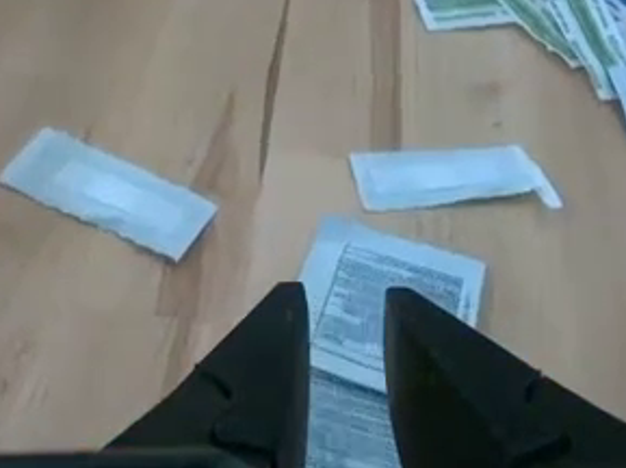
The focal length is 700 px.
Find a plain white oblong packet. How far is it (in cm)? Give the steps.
Location: (72, 176)
Edges: (19, 153), (197, 234)
Apparent size = √((197 - 19)² + (234 - 153)²) = 196 px
Real size ≈ 6.0 cm
Depth = focal length × real size / apparent size = 700 × 6.0 / 196 = 21.4 cm
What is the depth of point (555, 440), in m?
0.06
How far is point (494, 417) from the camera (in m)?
0.07
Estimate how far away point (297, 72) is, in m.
0.25
